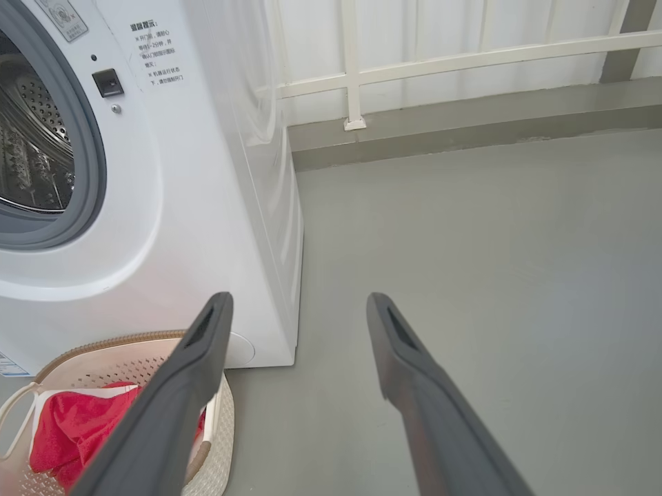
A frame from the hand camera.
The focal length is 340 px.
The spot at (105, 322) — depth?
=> 0.485 metres
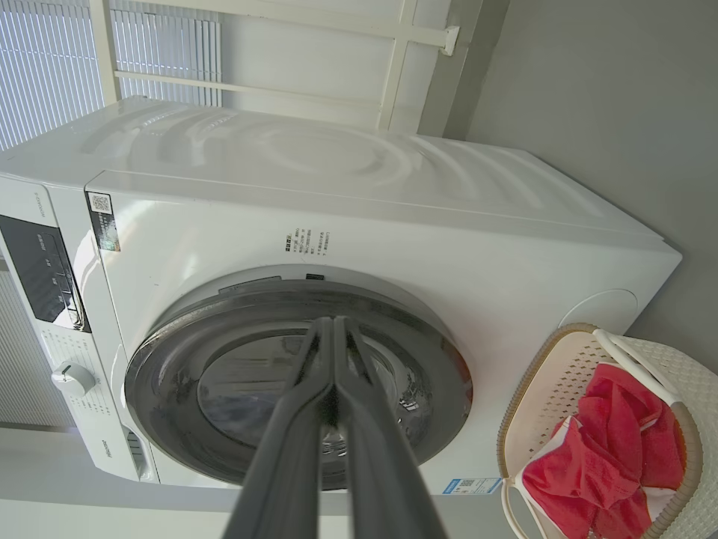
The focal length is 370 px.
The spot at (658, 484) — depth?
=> 0.414 metres
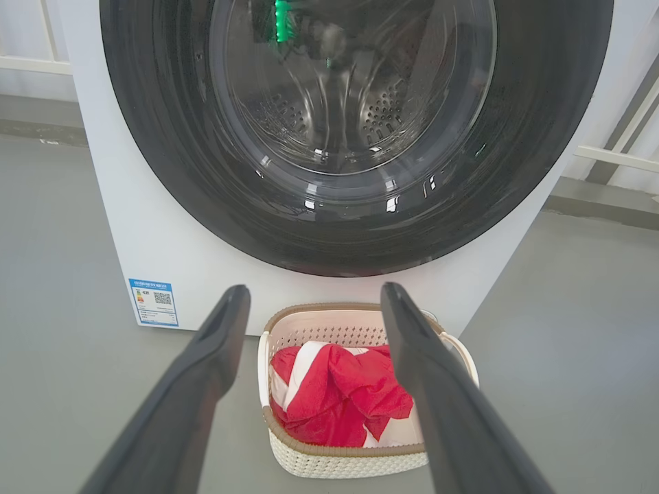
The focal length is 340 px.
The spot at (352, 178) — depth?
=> 0.479 metres
